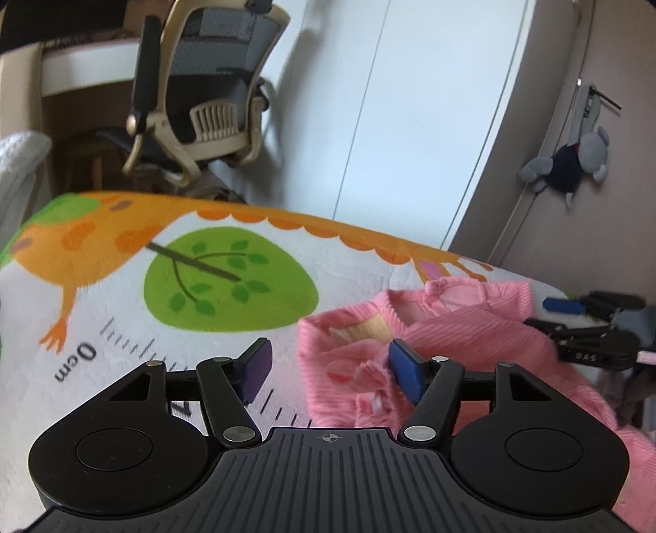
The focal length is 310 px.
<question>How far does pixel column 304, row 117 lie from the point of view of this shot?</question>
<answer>97.1 cm</answer>
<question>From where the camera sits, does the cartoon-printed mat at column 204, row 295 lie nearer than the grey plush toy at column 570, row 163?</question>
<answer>yes</answer>
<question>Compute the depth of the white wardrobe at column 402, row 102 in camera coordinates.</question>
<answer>68.7 cm</answer>
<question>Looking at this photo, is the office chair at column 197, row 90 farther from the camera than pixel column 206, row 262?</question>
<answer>yes</answer>
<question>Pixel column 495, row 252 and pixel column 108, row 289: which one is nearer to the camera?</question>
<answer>pixel column 108, row 289</answer>
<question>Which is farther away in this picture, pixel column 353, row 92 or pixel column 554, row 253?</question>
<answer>pixel column 554, row 253</answer>
